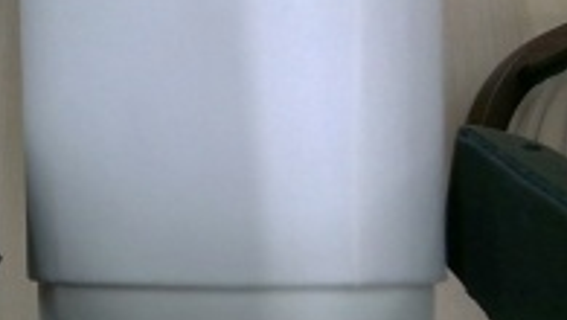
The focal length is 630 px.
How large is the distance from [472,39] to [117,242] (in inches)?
7.27

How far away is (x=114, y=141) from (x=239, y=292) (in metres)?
0.027

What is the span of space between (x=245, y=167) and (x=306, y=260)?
0.015 metres

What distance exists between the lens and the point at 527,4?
0.797 ft

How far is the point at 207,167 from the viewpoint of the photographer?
0.086 metres

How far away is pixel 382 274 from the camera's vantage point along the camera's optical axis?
0.094m

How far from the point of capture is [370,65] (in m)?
0.092

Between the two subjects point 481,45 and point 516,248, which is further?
point 481,45

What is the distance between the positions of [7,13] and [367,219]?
177mm

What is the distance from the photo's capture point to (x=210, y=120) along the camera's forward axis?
3.36 inches

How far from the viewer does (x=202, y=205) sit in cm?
8.6

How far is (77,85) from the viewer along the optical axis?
8.8 cm

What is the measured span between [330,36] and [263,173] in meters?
0.021

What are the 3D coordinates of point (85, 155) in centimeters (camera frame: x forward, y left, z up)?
(8.7, 2.8, 0.1)

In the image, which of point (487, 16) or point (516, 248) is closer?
point (516, 248)

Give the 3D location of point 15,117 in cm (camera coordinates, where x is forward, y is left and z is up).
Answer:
(21.3, 9.5, 1.5)

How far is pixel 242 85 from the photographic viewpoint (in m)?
0.086

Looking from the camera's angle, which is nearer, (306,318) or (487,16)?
(306,318)

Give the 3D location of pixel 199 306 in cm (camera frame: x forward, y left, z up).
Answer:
(8.7, 1.2, -2.0)

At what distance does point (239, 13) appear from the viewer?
0.283 feet

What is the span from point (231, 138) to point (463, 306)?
0.170 metres
